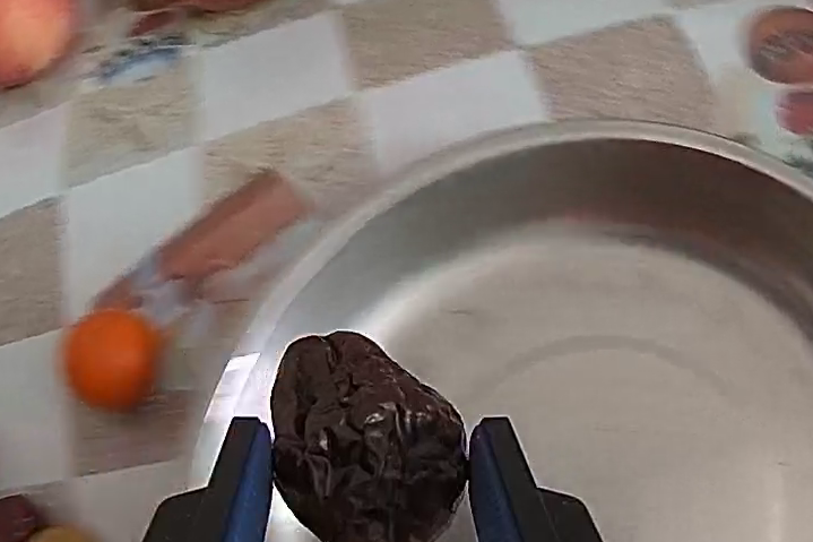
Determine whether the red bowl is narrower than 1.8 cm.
not found
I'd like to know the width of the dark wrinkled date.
4.2 cm
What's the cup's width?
cup not found
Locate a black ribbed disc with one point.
black ribbed disc not found
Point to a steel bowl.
(706, 387)
